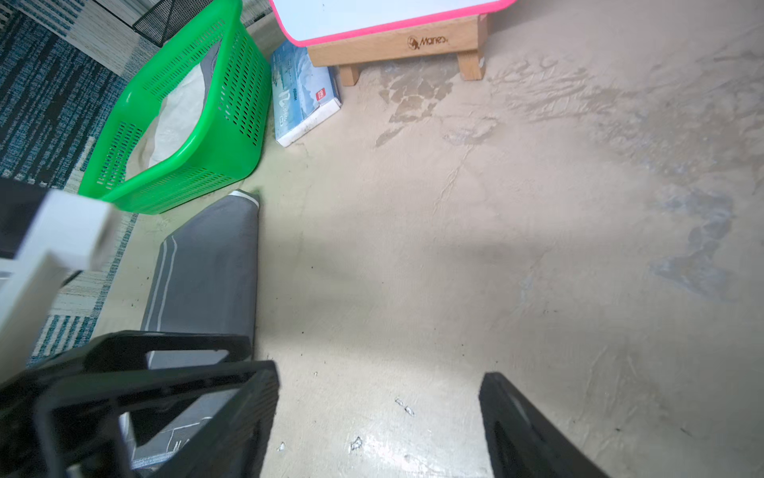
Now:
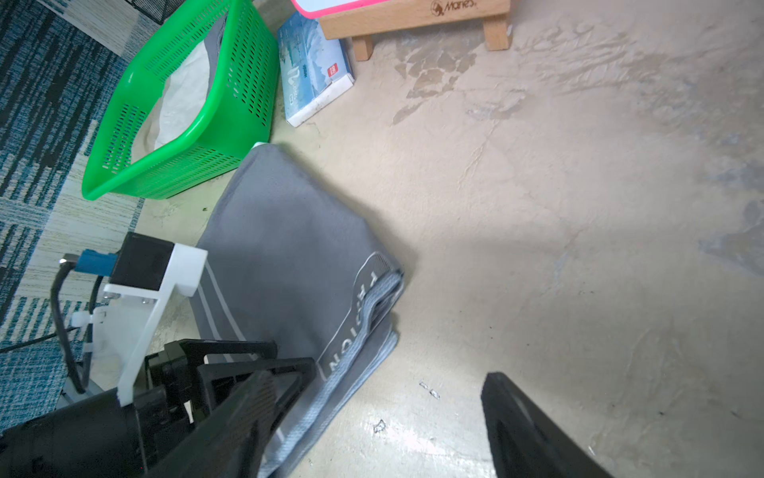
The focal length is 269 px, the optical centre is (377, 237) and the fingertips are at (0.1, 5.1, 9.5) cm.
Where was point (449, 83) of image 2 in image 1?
[427, 109]
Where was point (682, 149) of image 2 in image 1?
[635, 176]
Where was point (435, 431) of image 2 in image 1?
[409, 448]
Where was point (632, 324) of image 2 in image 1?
[591, 342]
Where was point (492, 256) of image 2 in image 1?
[464, 275]
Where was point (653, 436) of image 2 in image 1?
[611, 452]
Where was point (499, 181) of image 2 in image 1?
[472, 203]
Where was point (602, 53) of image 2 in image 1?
[564, 86]
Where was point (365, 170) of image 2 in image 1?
[349, 190]
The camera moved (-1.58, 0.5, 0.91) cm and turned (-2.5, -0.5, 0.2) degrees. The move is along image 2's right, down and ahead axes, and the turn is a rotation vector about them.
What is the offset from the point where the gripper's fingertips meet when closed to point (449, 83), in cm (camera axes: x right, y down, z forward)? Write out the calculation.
In image 1: (427, 109)
Lens distortion: small
With the camera's turn undone = (427, 109) rotated by (2.5, 0.5, -0.2) degrees = (430, 94)
Disparity in x = 430 − 449 = -19 px
Pixels from centre = 430 − 377 = 53 px
Depth = (focal length × move right − pixels from centre × move ahead) ÷ disparity = (269 × (-1.58) − 53 × 0.91) ÷ (-19) = (-425.02 − 48.23) ÷ (-19) = -473.25 ÷ (-19) = 24.9 cm
Right of the camera ≈ 6.7 cm
Down from the camera ≈ -13.3 cm
Offset = (right, down, depth) − fingertips = (6.7, -13.3, 24.9) − (0.1, 5.1, 9.5) = (6.6, -18.4, 15.4) cm
Would the fingertips close on that exact spot? no
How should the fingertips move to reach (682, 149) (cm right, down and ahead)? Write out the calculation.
In image 1: (635, 176)
Lens distortion: small
With the camera's turn undone = (635, 176) rotated by (2.5, 0.5, -0.2) degrees = (642, 162)
Disparity in x = 642 − 682 = -40 px
Pixels from centre = 642 − 377 = 265 px
Depth = (focal length × move right − pixels from centre × move ahead) ÷ disparity = (269 × (-1.58) − 265 × 0.91) ÷ (-40) = (-425.02 − 241.15) ÷ (-40) = -666.17 ÷ (-40) = 16.7 cm
Right of the camera ≈ 19.1 cm
Down from the camera ≈ -5.1 cm
Offset = (right, down, depth) − fingertips = (19.1, -5.1, 16.7) − (0.1, 5.1, 9.5) = (19.0, -10.2, 7.2) cm
Would the fingertips close on that exact spot? no
